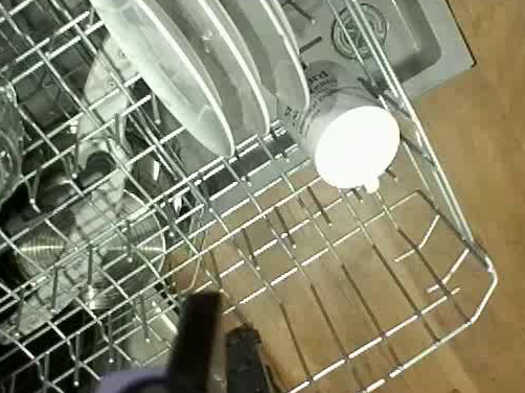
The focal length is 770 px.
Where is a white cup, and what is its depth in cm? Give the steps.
Position in the image: (345, 130)
Endpoints: (313, 158), (373, 97)
Apparent span = √((373 − 313)² + (158 − 97)²) = 86 px
Physical span ≈ 7.5 cm
Depth = focal length × physical span / apparent span = 770 × 7.5 / 86 = 67.2 cm
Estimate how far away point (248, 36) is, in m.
0.585
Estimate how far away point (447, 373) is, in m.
1.682
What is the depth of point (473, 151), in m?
1.463
